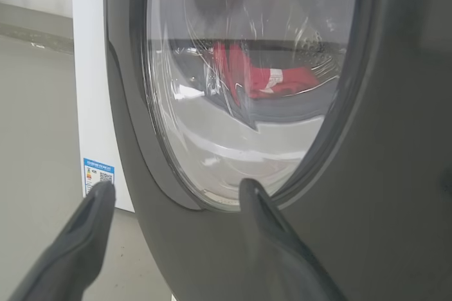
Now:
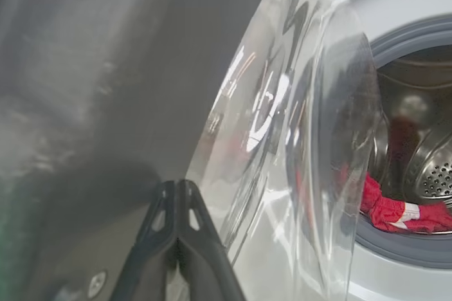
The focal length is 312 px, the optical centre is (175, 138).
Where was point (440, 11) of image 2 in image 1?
out of view
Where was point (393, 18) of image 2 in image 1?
out of view
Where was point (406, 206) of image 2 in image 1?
[271, 71]
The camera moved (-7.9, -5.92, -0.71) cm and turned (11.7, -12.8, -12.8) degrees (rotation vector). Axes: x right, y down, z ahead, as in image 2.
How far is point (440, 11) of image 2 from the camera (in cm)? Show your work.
Match in image 1: out of view, so can't triangulate
Estimated depth ~ 33.1 cm
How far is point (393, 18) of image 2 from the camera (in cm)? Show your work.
Match in image 1: out of view, so can't triangulate
Estimated depth ~ 35.7 cm
